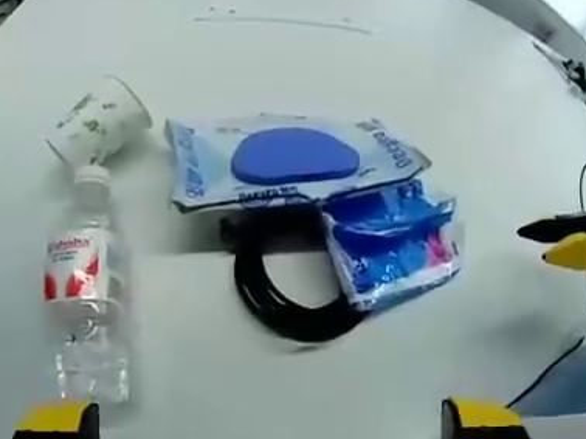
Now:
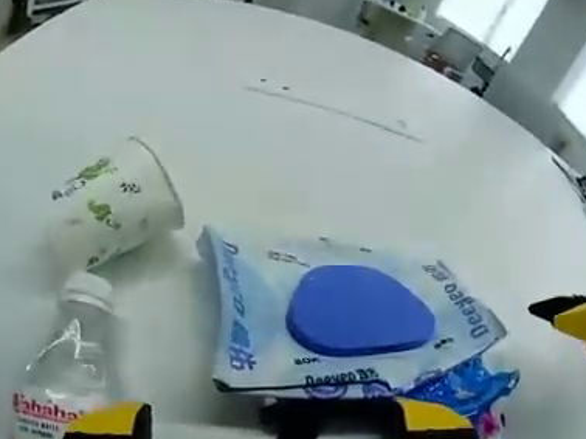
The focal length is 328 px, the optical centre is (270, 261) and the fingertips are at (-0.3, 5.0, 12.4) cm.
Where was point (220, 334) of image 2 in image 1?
[178, 178]
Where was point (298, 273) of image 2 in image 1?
[240, 138]
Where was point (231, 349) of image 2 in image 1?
[188, 186]
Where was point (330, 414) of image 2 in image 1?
[272, 232]
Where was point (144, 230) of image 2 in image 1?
[124, 131]
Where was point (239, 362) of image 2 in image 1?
[193, 193]
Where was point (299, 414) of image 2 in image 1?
[247, 231]
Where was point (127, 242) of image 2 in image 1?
[115, 144]
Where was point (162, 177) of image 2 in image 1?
[130, 95]
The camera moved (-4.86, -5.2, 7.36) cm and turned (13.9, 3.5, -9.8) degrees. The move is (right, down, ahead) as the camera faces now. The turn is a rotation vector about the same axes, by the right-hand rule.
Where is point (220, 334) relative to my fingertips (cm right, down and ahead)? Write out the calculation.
Same point in image 1: (178, 178)
Lens distortion: too large to triangulate
Estimated depth ≈ 15.4 cm
Right of the camera = (x - centre x) × depth / focal length = (220 - 270) × 15.4 / 328 = -2.3 cm
Down from the camera = (y - centre y) × depth / focal length = (334 - 261) × 15.4 / 328 = 3.4 cm
Offset = (right, down, depth) - fingertips = (-2.3, 3.4, 15.4) - (-0.3, 5.0, 12.4) = (-2.0, -1.6, 3.0) cm
Would closing now pinch that exact spot? no
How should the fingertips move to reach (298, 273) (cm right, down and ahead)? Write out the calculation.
Same point in image 1: (240, 138)
Lens distortion: small
Corrected for the turn = (240, 138) rotated by (-13.9, -3.5, 9.8) degrees = (236, 217)
Parallax in x = 236 - 298 = -62 px
Pixels from centre = 236 - 270 = -34 px
Depth = (focal length × move right - pixels from centre × move ahead) / parallax = (328 × (-4.86) - (-34) × 7.36) / (-62) = (-1594.08 - (-250.24)) / (-62) = -1343.84 / (-62) = 21.7 cm
Right of the camera = (x - centre x) × depth / focal length = (298 - 270) × 21.7 / 328 = 1.9 cm
Down from the camera = (y - centre y) × depth / focal length = (273 - 261) × 21.7 / 328 = 0.8 cm
Offset = (right, down, depth) - fingertips = (1.9, 0.8, 21.7) - (-0.3, 5.0, 12.4) = (2.2, -4.2, 9.3) cm
Would closing now pinch that exact spot? no
